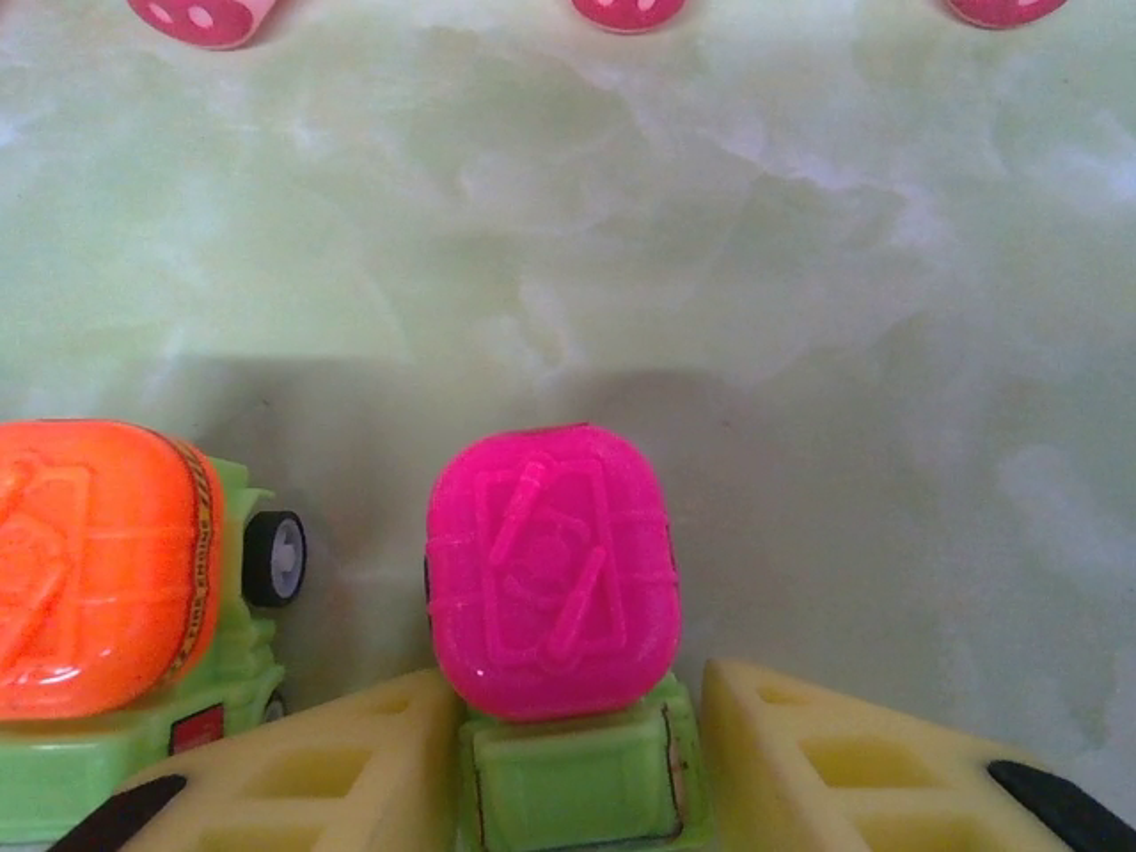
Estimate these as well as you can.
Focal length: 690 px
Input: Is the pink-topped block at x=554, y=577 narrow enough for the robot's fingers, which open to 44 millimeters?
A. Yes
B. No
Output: A.
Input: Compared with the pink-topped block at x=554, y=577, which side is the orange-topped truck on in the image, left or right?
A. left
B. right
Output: A.
